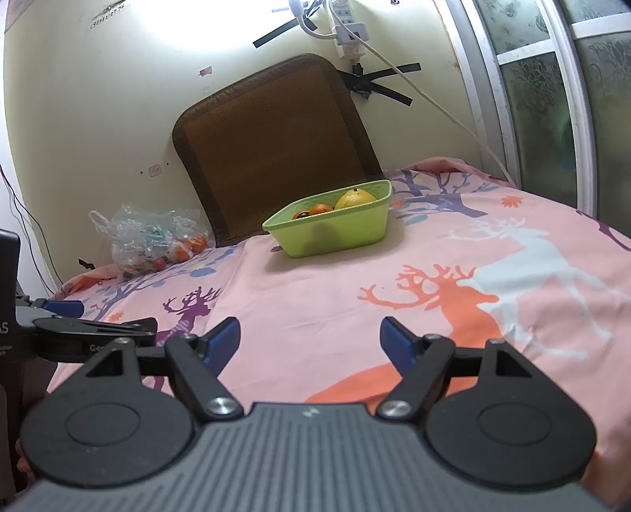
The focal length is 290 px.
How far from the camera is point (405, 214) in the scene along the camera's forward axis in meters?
0.410

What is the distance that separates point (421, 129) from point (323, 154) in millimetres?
224

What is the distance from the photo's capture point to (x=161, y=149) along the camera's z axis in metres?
0.582

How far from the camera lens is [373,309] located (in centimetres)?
22.8

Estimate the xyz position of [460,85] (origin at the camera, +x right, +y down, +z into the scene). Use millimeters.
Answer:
(345, -376, 518)

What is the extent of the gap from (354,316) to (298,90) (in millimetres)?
478

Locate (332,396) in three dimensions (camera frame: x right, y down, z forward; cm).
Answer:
(1.5, 8.8, 16.3)

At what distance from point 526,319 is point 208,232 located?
0.612 metres

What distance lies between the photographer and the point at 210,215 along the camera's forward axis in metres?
0.628

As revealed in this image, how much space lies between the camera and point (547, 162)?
0.407 m

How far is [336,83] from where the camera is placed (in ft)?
1.703

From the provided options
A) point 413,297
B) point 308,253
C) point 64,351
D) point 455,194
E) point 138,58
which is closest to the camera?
point 64,351

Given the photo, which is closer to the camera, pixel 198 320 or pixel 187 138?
pixel 198 320

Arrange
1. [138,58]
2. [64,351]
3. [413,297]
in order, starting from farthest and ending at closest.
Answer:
1. [138,58]
2. [413,297]
3. [64,351]

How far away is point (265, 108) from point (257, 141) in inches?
2.76

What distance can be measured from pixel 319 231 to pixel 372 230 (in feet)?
0.203

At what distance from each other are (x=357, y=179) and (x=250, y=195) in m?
0.225

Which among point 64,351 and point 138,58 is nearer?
point 64,351

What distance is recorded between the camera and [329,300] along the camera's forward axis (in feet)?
0.847

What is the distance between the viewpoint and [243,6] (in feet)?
1.530

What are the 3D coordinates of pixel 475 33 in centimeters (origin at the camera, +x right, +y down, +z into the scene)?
(36.1, -47.2, 42.1)

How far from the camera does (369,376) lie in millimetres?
168

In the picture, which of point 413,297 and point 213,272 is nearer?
point 413,297
